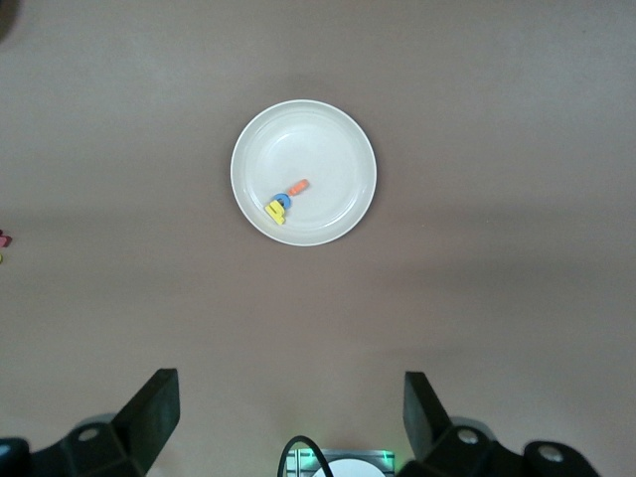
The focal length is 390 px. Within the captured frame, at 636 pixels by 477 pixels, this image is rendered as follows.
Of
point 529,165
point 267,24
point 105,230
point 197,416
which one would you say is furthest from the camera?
point 197,416

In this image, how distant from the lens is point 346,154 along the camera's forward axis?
0.53 meters

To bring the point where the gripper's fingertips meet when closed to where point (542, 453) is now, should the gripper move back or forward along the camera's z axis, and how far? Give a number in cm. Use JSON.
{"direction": "back", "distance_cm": 6.8}

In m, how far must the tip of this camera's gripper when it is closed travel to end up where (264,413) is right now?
0.57

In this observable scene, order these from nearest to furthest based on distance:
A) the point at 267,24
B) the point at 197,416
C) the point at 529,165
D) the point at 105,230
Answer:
the point at 267,24 < the point at 529,165 < the point at 105,230 < the point at 197,416

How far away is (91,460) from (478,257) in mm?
561

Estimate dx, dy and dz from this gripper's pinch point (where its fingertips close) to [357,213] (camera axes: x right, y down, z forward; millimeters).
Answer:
(62, -98, 380)

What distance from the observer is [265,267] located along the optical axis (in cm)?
59.0

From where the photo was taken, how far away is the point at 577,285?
581 millimetres

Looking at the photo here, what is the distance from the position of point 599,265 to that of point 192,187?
2.021 ft

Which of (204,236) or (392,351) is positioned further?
(392,351)

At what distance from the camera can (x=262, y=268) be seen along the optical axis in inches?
23.24

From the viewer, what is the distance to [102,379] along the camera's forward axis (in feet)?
2.16

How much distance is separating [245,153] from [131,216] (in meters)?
0.20

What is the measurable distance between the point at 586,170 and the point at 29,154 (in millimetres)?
795

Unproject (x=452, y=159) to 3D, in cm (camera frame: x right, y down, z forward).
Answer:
(18.4, -11.2, 53.5)

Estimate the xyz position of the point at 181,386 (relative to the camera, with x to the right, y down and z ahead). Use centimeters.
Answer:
(-23.9, 25.1, 65.8)

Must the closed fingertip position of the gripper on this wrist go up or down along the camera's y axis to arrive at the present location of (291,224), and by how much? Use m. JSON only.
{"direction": "up", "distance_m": 0.083}

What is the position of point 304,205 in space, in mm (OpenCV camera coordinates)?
(-23, -50, 555)

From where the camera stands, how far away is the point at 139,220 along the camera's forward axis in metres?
0.57

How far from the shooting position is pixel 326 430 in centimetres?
67.4

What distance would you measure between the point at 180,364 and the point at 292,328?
205mm

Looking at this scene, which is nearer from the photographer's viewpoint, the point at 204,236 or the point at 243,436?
the point at 204,236

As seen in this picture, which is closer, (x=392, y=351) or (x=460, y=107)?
(x=460, y=107)

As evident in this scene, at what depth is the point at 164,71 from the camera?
1.685 feet

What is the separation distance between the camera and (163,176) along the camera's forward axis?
0.55m

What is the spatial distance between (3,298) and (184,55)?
19.31 inches
